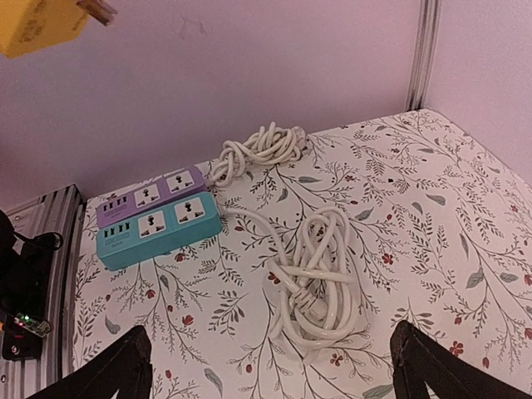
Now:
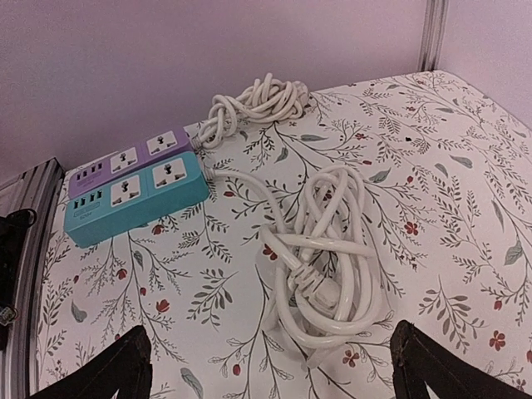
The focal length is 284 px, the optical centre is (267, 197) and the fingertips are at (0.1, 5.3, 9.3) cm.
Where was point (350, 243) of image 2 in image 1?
[336, 274]
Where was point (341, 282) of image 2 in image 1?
[328, 301]
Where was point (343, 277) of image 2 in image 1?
[330, 298]
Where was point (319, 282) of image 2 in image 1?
[312, 301]
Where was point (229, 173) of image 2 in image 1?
[238, 211]
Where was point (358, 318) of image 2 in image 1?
[340, 328]
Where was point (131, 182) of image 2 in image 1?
[156, 217]
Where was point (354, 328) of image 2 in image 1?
[337, 334]
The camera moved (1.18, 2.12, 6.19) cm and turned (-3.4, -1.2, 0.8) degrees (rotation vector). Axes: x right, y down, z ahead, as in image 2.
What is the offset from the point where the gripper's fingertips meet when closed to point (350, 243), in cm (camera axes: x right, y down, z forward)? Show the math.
Match in image 1: (336, 274)
Lens distortion: too large to triangulate
Depth by eye ~ 16.6 cm
Right of the camera ~ 5.1 cm
Down from the camera ~ 2.8 cm
From the fingertips = (right, down, depth) - fingertips = (5.1, 2.8, 16.6) - (0.1, 5.3, 9.3) = (5.0, -2.5, 7.3) cm
If I closed now, would that point be between the fingertips? no
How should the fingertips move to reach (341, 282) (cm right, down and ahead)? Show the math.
Match in image 1: (328, 301)
Lens distortion: small
Without the rotation = (328, 301) rotated by (3.4, 1.2, -0.8) degrees = (334, 282)
Shift in x = 334 - 341 = -7 px, too small to triangulate
Depth by eye ~ 15.7 cm
Right of the camera ~ 4.3 cm
Down from the camera ~ 4.9 cm
From the fingertips = (right, down, depth) - fingertips = (4.3, 4.9, 15.7) - (0.1, 5.3, 9.3) = (4.2, -0.4, 6.4) cm
If I closed now, would that point be between the fingertips? no
